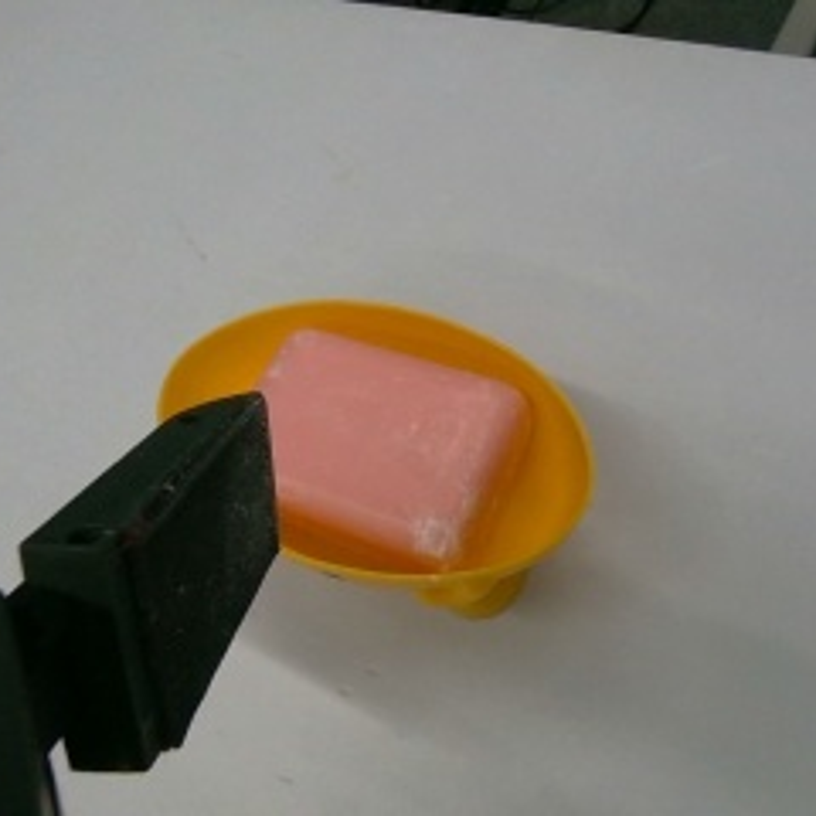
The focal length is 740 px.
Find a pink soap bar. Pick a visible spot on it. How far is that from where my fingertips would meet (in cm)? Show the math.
Where the fingertips would meet: pixel (559, 464), depth ≈ 11.2 cm
Pink soap bar: pixel (399, 430), depth ≈ 19.2 cm
Forward = object depth - fingertip depth = 19.2 - 11.2 = 8.0 cm
Right of the fingertips ≈ -3.5 cm
Down from the fingertips ≈ -0.3 cm
Straight-line distance = sqrt(forward^2 + right^2 + down^2) = sqrt(8.0^2 + (-3.5)^2 + (-0.3)^2) = 8.7 cm
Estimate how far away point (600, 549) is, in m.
0.23
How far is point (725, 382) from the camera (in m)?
0.25
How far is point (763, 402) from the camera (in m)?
0.24
